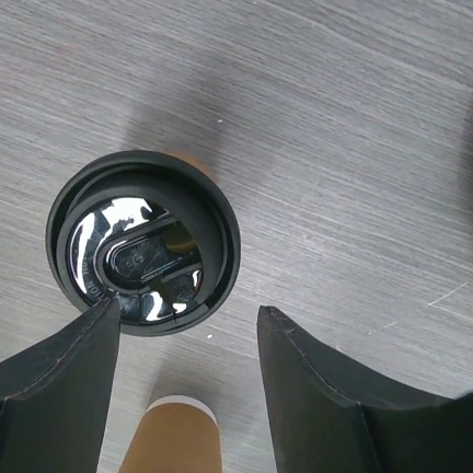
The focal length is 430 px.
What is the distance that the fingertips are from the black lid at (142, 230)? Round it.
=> Around 2 inches.
